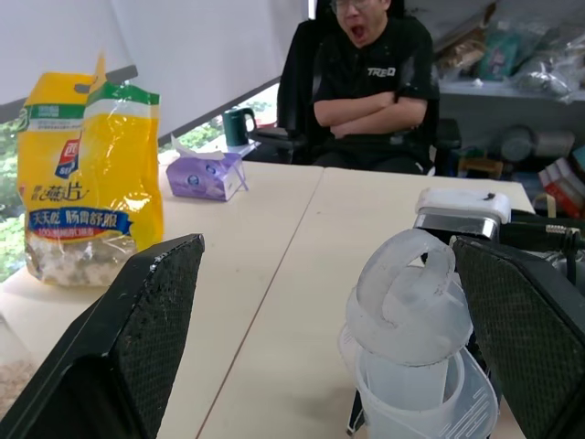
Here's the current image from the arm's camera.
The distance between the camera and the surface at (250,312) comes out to 0.438 m.
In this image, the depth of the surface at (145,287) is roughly 0.068 m.
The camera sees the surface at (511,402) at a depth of 0.075 m.
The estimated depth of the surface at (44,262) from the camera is 0.434 m.
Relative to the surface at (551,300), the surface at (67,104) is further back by 0.359 m.
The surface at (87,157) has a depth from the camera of 0.396 m.
